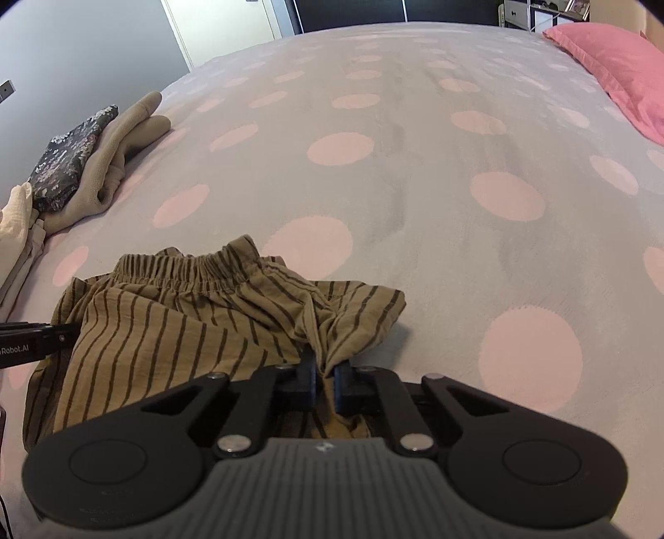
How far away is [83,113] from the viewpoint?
1.155m

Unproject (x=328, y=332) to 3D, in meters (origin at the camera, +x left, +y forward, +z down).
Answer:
(-0.001, 0.133, 0.022)

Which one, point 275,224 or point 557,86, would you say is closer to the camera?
point 275,224

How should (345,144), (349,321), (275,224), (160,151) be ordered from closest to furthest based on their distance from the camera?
(349,321), (275,224), (345,144), (160,151)

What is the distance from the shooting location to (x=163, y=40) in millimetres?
1543

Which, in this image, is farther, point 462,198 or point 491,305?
point 462,198

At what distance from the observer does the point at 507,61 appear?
475mm

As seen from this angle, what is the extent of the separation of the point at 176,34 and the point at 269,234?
2574 millimetres

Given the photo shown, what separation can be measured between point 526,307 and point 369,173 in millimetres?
183

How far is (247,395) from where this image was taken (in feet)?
0.254

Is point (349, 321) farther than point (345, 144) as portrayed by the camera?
No

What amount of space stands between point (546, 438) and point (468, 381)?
0.109 m

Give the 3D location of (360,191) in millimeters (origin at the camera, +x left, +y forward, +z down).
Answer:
(-30, 264, -77)

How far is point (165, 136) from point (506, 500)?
2.124 feet

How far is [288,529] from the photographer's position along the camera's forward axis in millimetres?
35

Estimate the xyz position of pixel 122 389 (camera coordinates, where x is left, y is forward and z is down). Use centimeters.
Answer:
(9.8, 12.1, 5.3)

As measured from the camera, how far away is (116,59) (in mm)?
1238

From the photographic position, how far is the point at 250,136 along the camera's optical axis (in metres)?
0.384

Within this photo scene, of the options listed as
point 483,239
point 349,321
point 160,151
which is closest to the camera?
point 349,321

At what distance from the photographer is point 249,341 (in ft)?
0.480

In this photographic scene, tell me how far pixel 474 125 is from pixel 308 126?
20.9 cm

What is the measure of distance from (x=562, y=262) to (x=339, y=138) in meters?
0.264

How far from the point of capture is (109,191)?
36.5cm
